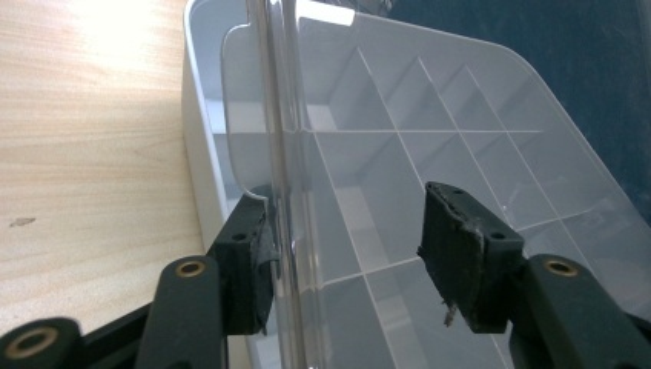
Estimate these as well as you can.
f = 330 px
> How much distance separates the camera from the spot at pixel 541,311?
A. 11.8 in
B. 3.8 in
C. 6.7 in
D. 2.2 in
D
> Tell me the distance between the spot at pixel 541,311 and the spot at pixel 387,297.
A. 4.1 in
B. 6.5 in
B
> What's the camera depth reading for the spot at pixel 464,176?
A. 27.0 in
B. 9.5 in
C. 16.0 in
B
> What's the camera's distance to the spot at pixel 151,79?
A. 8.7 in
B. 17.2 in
A
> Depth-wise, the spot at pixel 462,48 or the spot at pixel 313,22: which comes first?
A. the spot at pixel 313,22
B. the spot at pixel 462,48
A
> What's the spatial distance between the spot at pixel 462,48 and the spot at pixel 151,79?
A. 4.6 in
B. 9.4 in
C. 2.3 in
B
